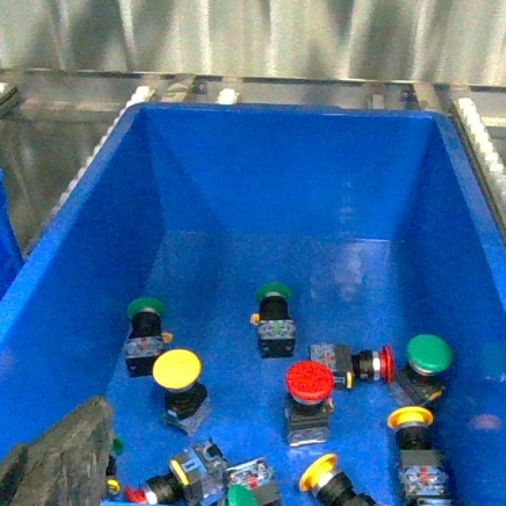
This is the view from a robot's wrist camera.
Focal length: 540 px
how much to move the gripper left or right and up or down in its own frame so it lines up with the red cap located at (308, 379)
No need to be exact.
2 cm right, 21 cm down
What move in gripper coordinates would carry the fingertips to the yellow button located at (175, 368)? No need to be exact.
9 cm left, 21 cm down, 29 cm forward
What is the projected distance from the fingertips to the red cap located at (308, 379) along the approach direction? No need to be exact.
27 cm
